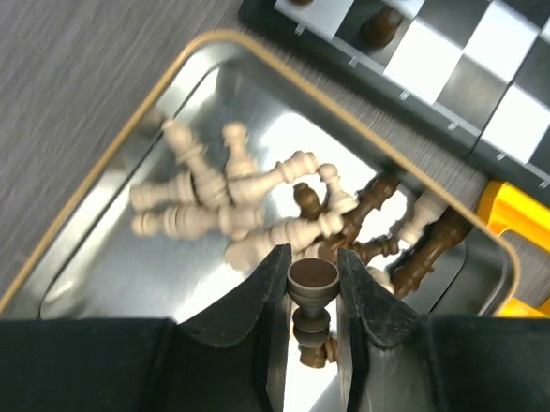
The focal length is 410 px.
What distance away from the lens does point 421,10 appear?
0.665 feet

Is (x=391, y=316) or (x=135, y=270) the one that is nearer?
(x=391, y=316)

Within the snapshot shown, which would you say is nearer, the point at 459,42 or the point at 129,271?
the point at 459,42

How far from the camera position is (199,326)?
0.08m

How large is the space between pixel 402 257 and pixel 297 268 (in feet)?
0.43

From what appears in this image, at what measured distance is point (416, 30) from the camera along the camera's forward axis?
20.4 cm

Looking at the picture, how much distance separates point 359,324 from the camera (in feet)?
0.25

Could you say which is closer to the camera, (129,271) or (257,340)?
(257,340)

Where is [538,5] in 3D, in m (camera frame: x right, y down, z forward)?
(0.142, -0.109, 0.203)

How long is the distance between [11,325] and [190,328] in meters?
0.04

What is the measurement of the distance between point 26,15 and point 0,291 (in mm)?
144

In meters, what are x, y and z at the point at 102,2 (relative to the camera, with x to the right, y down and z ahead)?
(-0.087, -0.104, 0.215)

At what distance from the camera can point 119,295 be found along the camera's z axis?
230 mm

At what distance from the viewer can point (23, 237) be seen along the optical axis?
0.750 feet

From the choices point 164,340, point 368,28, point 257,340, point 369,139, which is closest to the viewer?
point 164,340

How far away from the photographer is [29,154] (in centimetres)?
22.4

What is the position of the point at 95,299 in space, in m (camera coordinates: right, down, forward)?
(-0.096, 0.050, 0.229)

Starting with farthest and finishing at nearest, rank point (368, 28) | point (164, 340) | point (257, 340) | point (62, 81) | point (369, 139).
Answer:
point (62, 81) > point (368, 28) > point (369, 139) > point (257, 340) > point (164, 340)

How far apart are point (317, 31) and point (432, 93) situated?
0.07 metres

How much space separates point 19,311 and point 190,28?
162mm

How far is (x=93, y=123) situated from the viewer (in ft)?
0.73

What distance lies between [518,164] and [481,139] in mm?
27

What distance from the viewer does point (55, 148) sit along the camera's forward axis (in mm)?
224
